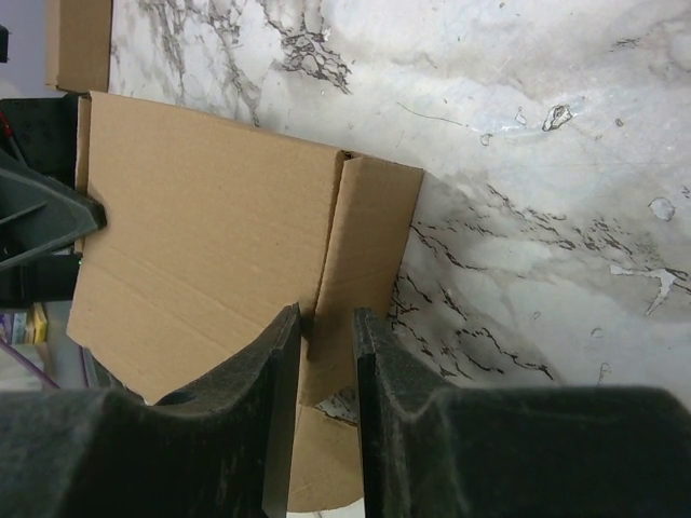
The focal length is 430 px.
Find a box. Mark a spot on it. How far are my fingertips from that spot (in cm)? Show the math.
Where the fingertips would meet: at (328, 313), depth: about 14.9 cm
Box: at (78, 24), depth: about 46.9 cm
Forward = object depth - fingertip depth = 46.9 - 14.9 = 32.0 cm
Right of the fingertips: about -29.4 cm
Down from the fingertips: about -28.3 cm
Distance = sqrt(forward^2 + right^2 + down^2) = sqrt(32.0^2 + (-29.4)^2 + (-28.3)^2) = 51.9 cm
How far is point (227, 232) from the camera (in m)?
0.172
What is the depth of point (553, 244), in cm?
13.6
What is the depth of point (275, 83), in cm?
24.8
